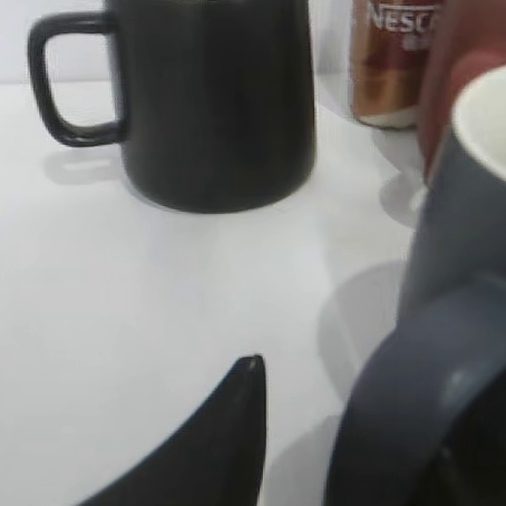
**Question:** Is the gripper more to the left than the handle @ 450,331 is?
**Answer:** Yes.

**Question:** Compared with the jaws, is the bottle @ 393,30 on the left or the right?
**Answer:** Confirmed: right.

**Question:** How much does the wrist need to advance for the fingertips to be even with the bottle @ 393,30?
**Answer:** The bottle @ 393,30 is 204 mm ahead.

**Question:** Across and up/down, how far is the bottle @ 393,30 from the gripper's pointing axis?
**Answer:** Move the gripper 40 mm right and 79 mm up.

